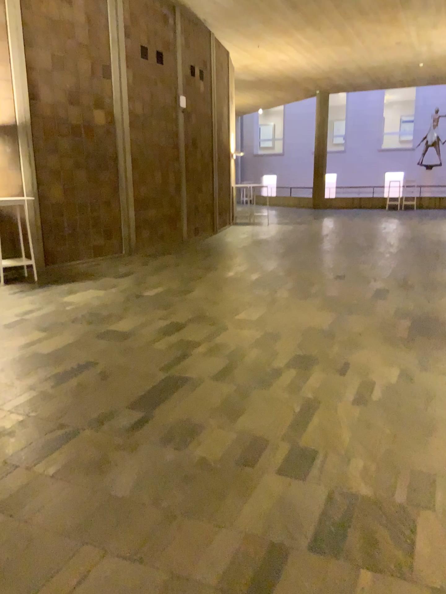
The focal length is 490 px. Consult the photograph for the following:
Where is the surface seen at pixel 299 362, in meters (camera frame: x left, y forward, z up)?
(-0.61, 3.91, -0.57)

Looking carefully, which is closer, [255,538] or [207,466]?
[255,538]

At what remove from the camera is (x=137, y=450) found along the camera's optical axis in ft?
8.82

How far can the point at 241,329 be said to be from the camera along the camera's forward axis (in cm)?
472

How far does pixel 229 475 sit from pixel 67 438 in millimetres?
995

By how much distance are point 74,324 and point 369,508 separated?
3515 mm

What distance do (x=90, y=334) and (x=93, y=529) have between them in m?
2.71

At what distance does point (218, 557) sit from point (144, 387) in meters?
1.68

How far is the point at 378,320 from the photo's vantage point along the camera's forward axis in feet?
16.2

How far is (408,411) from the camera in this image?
3084 mm

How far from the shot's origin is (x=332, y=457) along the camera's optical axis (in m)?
2.59

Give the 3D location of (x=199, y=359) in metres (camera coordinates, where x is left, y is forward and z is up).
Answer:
(0.18, 3.99, -0.56)

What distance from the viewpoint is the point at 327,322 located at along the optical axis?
488cm

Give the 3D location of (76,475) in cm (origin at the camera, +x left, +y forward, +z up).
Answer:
(72, 246, -92)

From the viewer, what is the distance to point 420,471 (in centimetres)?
246

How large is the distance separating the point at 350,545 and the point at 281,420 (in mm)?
1063

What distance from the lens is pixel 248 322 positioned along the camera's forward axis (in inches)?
194

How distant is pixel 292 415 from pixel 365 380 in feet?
2.55

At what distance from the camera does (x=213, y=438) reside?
9.17 ft
